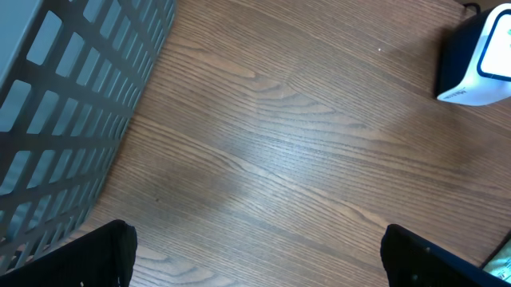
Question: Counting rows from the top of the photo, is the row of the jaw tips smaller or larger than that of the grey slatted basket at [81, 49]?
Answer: Larger

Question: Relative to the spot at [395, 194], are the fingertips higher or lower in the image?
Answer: Lower

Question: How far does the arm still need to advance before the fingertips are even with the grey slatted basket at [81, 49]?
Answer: 100mm

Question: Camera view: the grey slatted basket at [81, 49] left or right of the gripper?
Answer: Left

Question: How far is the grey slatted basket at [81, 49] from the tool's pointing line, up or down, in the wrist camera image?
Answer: 55mm up

